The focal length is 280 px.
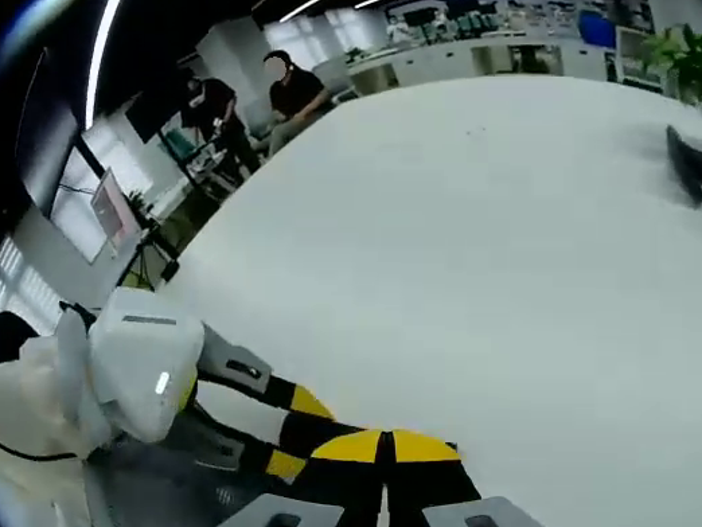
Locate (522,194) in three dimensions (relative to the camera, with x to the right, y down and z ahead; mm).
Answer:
(210, -93, 301)

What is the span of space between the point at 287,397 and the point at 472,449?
0.14 meters

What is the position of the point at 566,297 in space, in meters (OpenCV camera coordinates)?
(0.187, 0.025, 0.195)

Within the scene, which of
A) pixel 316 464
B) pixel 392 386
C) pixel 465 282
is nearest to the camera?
pixel 316 464

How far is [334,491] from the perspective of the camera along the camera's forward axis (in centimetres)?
5.6

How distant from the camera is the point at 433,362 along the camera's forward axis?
0.707 feet

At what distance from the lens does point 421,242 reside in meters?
0.32

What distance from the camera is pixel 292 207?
530 mm

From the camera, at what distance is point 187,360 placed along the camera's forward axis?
0.11 metres

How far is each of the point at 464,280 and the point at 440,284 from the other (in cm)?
2.4

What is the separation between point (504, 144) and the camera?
0.39 metres

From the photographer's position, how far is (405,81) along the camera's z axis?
2.15m

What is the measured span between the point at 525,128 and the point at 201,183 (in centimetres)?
213.0

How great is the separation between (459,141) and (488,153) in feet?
0.26

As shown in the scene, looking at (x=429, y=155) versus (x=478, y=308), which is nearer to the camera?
(x=478, y=308)

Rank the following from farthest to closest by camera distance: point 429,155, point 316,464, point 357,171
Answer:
point 357,171 > point 429,155 > point 316,464

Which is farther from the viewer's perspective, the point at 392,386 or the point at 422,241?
the point at 422,241

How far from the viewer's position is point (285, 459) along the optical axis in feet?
0.58

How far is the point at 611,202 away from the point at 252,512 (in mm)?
409

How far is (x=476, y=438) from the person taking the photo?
0.16 meters

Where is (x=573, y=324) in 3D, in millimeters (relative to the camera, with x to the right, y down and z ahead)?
(182, 46, 177)

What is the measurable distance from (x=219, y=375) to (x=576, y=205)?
1.293ft
